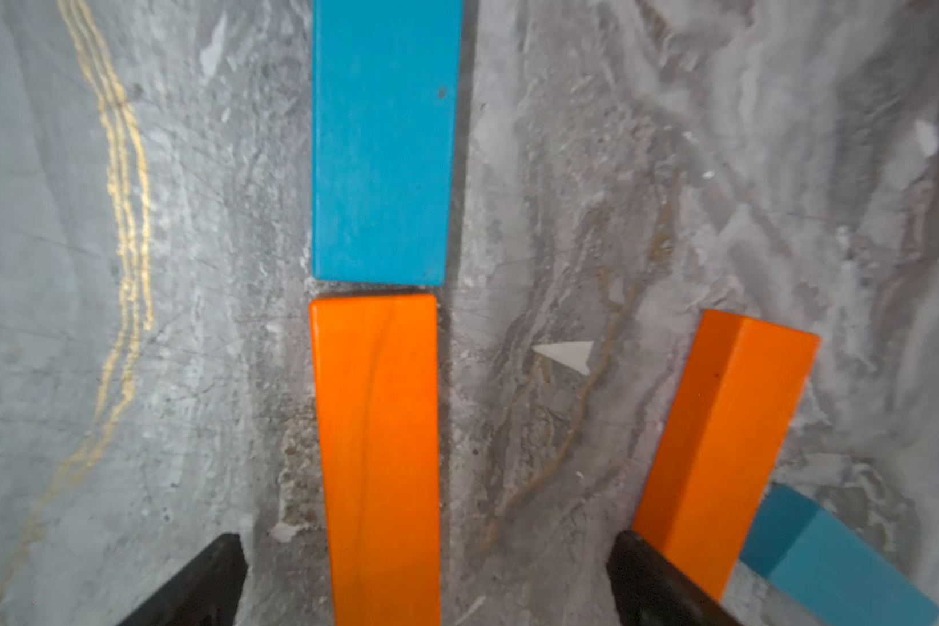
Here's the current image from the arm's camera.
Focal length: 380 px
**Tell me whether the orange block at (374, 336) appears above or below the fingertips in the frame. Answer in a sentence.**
In the frame, the orange block at (374, 336) is above the fingertips.

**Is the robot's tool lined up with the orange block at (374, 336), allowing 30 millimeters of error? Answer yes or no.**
No

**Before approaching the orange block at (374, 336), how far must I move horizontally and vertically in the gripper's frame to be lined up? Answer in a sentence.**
The in-plane displacement from the gripper axis to the orange block at (374, 336) amounts to 14 millimeters left and 49 millimeters up.

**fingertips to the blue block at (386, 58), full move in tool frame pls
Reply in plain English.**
10 millimeters left, 100 millimeters up and 30 millimeters forward in the hand's frame.

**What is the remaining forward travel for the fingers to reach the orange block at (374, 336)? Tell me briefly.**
16 millimeters forward.

